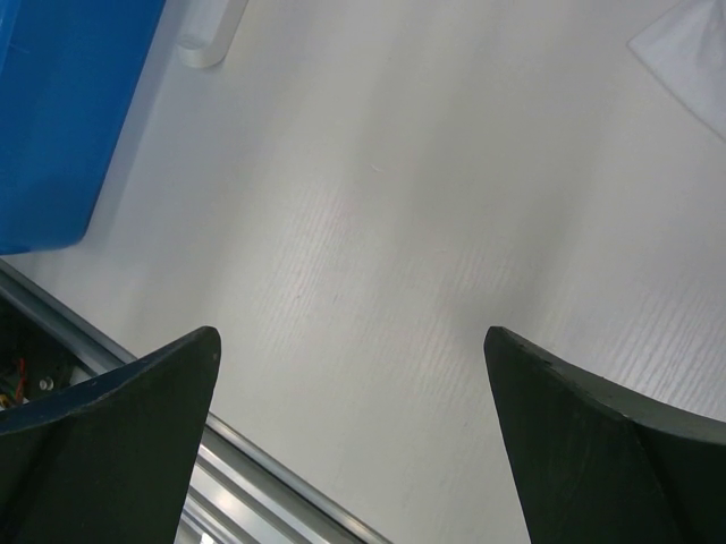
Operator: Find the distance between the bench at (x=373, y=204) and the camera.
Robot: 31.7 cm
Operator: How much distance lies between the bench at (x=373, y=204) and point (x=60, y=257), point to point?
Robot: 35.4 cm
Operator: Need depth of point (x=458, y=472) from the camera.
Robot: 29.1 cm
Operator: Depth check: which is nearer the camera, point (x=473, y=239) or point (x=60, y=257)?
Robot: Point (x=473, y=239)
Operator: distance from camera to point (x=23, y=418)?
Robot: 7.5 cm
Operator: Find the distance between point (x=103, y=371) and the camera.
Robot: 42.7 cm
Operator: From where this photo was taken, how far away is point (x=264, y=360)?
Robot: 35.4 cm
Operator: Work out how far point (x=304, y=313) is from the camera's viewpoint.
Robot: 33.9 cm
